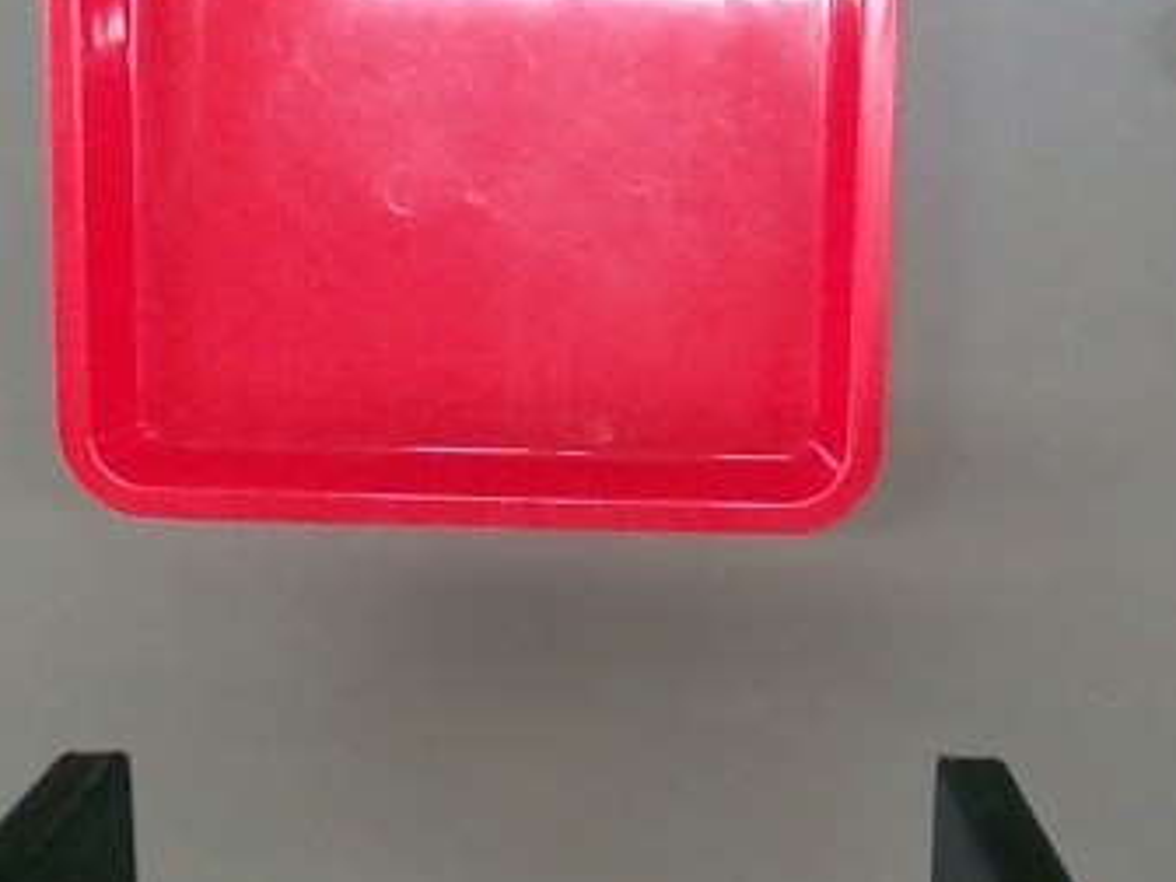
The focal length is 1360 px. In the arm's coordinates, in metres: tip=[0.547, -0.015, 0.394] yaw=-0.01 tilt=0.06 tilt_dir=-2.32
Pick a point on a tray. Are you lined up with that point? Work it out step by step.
Tray: at (477, 169)
Spot straight below the gripper: (639, 291)
Gap right in the image ≈ -0.067 m
Gap up in the image ≈ 0.052 m
Image right, in the arm's axes = (cos(yaw), sin(yaw)) = (cos(-0.01), sin(-0.01)) = (1.000, -0.010)
Image up, in the arm's axes = (-sin(yaw), cos(yaw)) = (0.010, 1.000)
Move = gap right × image right + gap up × image up = -0.067 × (1.000, -0.010) + 0.052 × (0.010, 1.000) = (-0.066, 0.053) m
Target = tip + move = (0.547, -0.015) + (-0.066, 0.053) = (0.481, 0.038) m
Distance to move = √((-0.066)² + 0.053²) = 0.085 m
Lined up (within 0.02 m)? 0.085 ≥ 0.02, so no
